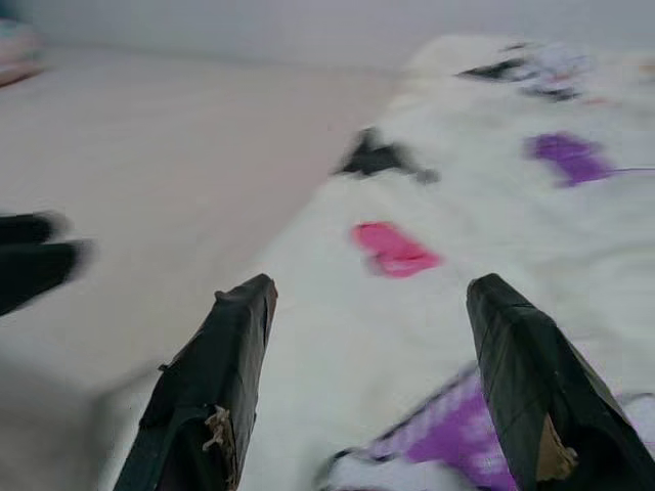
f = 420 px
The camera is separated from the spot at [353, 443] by 204 mm.
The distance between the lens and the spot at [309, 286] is 284 mm.
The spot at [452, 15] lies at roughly 842 mm from the camera.
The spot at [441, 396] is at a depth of 218 mm.
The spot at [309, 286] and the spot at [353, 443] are 108 mm apart.
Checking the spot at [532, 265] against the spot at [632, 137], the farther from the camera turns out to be the spot at [632, 137].
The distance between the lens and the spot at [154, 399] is 65 mm.
